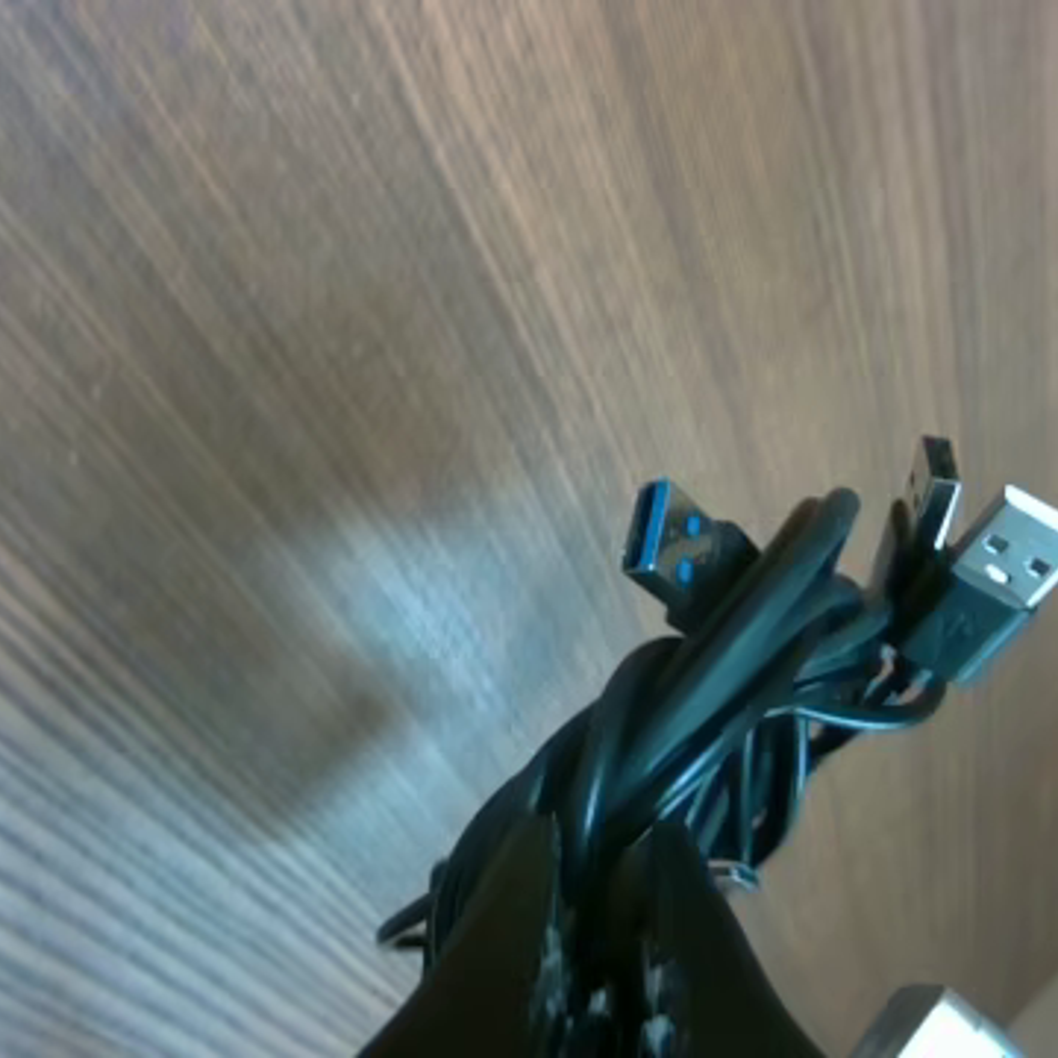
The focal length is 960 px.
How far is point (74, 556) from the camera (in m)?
0.209
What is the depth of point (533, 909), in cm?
7.4
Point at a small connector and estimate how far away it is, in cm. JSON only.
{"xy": [968, 606], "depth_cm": 12.9}
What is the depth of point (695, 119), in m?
0.248
